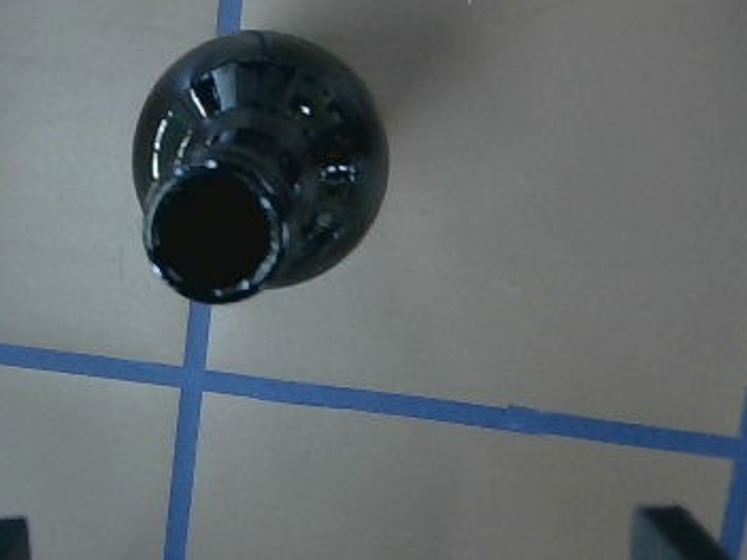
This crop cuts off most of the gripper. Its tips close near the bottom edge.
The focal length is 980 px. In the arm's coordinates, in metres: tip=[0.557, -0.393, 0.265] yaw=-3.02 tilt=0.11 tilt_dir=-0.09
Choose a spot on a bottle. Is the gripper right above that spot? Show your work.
Bottle: at (250, 222)
Spot straight below the gripper: (347, 261)
Gap right in the picture ≈ -0.014 m
Gap up in the picture ≈ 0.049 m
Picture right, in the arm's axes = (cos(yaw), sin(yaw)) = (cos(-3.02), sin(-3.02)) = (-0.993, -0.121)
Picture up, in the arm's axes = (-sin(yaw), cos(yaw)) = (0.121, -0.993)
Move = gap right × picture right + gap up × picture up = -0.014 × (-0.993, -0.121) + 0.049 × (0.121, -0.993) = (0.020, -0.047) m
Goal = tip + move = (0.557, -0.393) + (0.020, -0.047) = (0.577, -0.440) m
Distance to move = √(0.020² + (-0.047)²) = 0.051 m
Lined up (within 0.02 m)? 0.051 ≥ 0.02, so no
